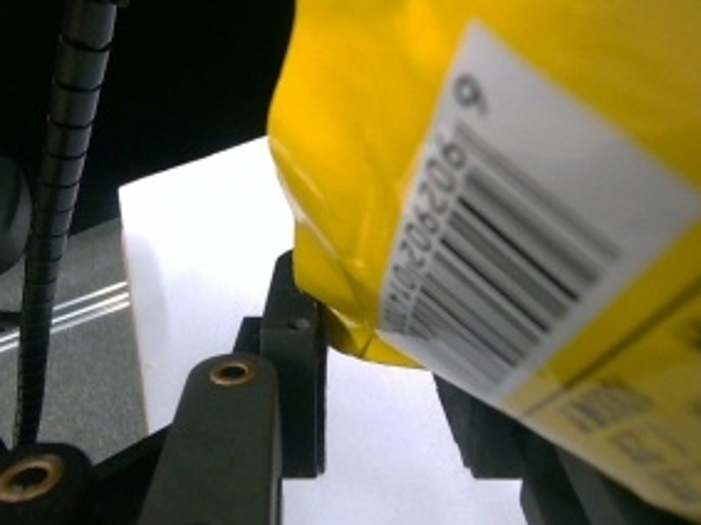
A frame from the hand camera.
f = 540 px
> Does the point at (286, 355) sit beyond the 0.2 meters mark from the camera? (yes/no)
No
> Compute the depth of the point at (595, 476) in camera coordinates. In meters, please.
0.064 meters
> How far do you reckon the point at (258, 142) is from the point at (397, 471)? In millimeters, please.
241 millimeters
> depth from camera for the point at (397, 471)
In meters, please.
0.212 meters
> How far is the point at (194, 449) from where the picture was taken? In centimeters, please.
6.1 centimeters
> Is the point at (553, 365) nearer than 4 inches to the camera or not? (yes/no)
Yes
